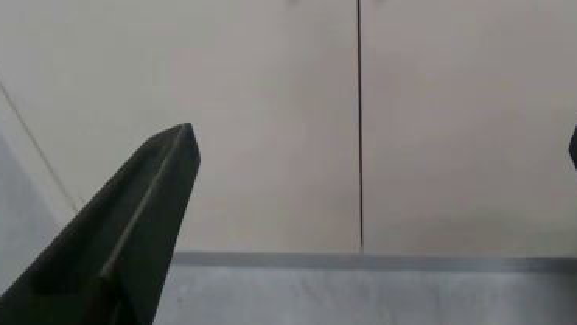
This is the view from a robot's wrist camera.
Input: From where the camera is, is pixel (501, 188) the more distant one compared to pixel (355, 84)? Write 1 for yes and 0 for no.
Output: 1
Input: From the camera, how far is the cabinet doors near (360, 59)? I need it in inches. Digits only.
Output: 20.5
Input: the depth at pixel (75, 117)? I need it in inches. Digits only.
Output: 24.6
Input: In terms of distance to the camera, which is greater: pixel (402, 6) or pixel (316, 87)?
Output: pixel (316, 87)
